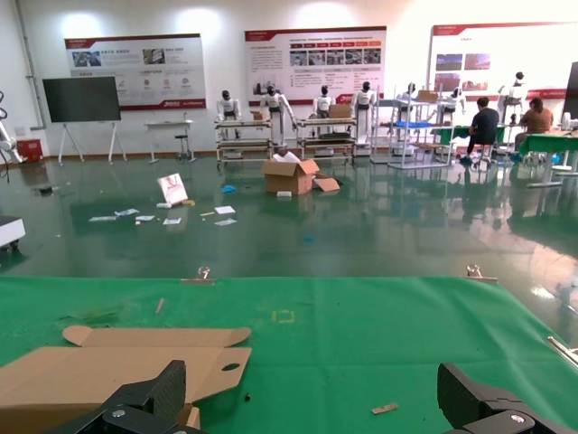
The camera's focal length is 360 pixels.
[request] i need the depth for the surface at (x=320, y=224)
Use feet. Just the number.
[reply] 12.4
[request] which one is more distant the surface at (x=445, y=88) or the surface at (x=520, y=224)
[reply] surface at (x=445, y=88)
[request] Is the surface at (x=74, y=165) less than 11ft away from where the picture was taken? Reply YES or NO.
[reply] NO
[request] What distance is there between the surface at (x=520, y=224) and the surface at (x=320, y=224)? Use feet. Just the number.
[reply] 7.0
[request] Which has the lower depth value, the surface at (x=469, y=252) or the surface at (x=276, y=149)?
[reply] surface at (x=469, y=252)
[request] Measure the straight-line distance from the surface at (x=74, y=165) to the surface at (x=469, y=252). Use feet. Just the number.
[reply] 23.3
